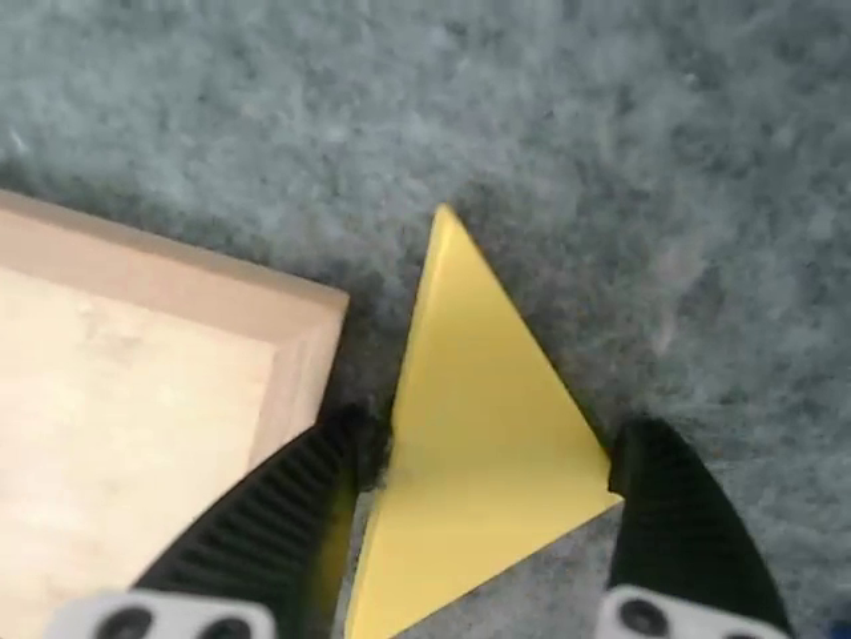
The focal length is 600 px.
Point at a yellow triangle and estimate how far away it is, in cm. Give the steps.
Location: (497, 469)
Edge pixels: (392, 421), (607, 468)
Span in the image = √((607 − 392)² + (468 − 421)²) = 220 px
Physical span ≈ 4.2 cm
Depth = focal length × physical span ÷ span in the image = 600 × 4.2 ÷ 220 = 11.5 cm
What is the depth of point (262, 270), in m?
0.105
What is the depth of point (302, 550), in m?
0.085
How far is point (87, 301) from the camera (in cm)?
10.6
